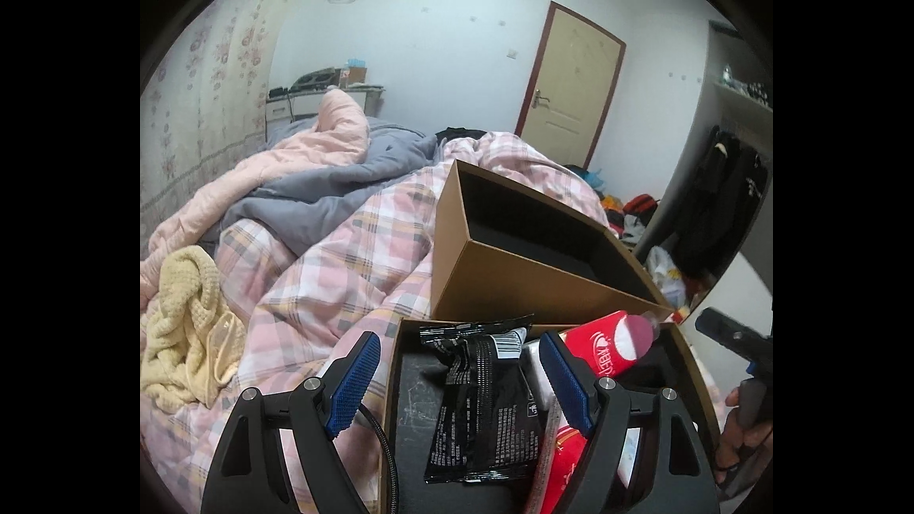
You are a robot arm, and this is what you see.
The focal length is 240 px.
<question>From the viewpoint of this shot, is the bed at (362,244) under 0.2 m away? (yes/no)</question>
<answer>No.</answer>
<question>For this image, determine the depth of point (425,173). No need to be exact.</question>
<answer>0.4 m.</answer>
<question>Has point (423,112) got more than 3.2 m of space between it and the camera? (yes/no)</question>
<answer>No.</answer>
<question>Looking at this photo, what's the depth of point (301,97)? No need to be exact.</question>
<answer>1.1 m.</answer>
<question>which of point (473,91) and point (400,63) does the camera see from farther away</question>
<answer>Point (473,91).</answer>
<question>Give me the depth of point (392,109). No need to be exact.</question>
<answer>1.7 m.</answer>
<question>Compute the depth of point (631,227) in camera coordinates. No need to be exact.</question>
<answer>1.3 m.</answer>
